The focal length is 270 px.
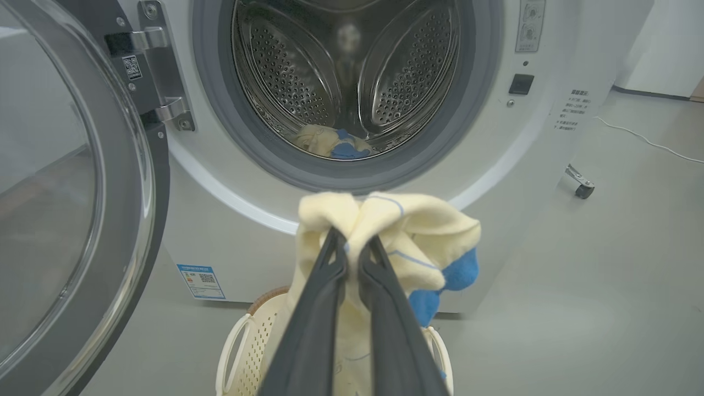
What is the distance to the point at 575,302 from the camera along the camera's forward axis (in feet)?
2.013

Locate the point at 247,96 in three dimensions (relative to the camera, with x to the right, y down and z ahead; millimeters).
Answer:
(-136, -122, 354)

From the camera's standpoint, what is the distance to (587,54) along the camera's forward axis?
0.268m

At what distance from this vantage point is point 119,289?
202 mm

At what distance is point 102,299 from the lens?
204mm

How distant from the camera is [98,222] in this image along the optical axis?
0.234 meters

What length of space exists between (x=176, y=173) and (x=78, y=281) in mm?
174

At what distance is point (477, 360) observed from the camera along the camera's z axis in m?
0.507

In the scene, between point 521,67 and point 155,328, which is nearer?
point 521,67

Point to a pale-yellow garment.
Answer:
(418, 231)

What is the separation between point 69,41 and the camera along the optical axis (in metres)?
0.141

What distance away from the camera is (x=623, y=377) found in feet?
1.570

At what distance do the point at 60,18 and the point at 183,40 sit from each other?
16.4 centimetres

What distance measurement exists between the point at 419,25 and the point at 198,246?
1.518 feet

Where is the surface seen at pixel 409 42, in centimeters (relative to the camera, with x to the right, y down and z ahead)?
(6.9, -17.5, 31.8)

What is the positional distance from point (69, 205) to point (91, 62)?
5.76 inches

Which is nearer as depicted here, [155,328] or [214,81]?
[214,81]

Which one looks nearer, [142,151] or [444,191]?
[142,151]

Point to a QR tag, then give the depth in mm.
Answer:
(132, 66), 250 mm
